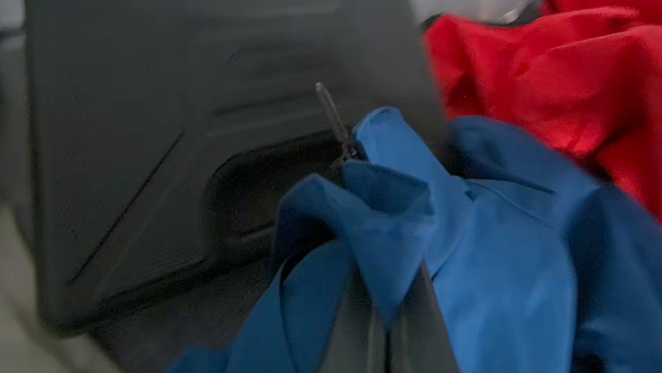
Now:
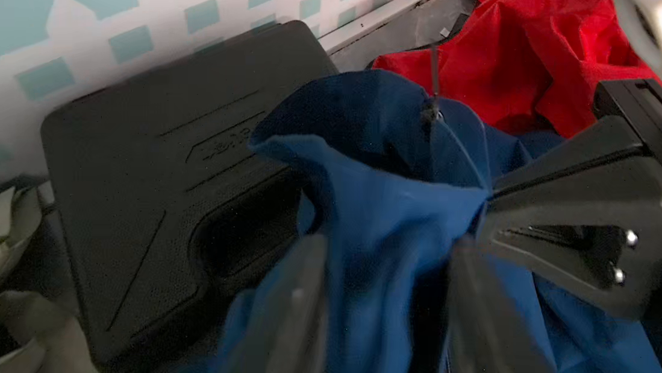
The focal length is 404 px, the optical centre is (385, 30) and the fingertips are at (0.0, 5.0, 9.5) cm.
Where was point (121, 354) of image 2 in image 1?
[84, 320]
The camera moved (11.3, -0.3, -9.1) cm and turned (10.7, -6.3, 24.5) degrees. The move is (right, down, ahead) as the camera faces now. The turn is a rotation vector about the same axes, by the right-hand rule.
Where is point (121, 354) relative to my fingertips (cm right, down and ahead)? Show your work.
Same point in image 1: (84, 320)
Lens distortion: small
Without the rotation = (84, 320) rotated by (-10.7, 6.3, -24.5) degrees = (275, 540)
Disparity in y = 540 - 354 = 186 px
Pixels from centre = 540 - 30 = 510 px
Depth = (focal length * move down - pixels from centre * move ahead) / disparity = (404 * (-0.3) - 510 * (-9.1)) / 186 = (-121.2 - (-4641)) / 186 = 4519.8 / 186 = 24.3 cm
Right of the camera: about -15.9 cm
Down from the camera: about 18.2 cm
From the fingertips = (right, down, depth) - fingertips = (-15.9, 18.2, 24.3) - (0.0, 5.0, 9.5) = (-15.9, 13.2, 14.8) cm
If I closed now, would that point be between the fingertips? no
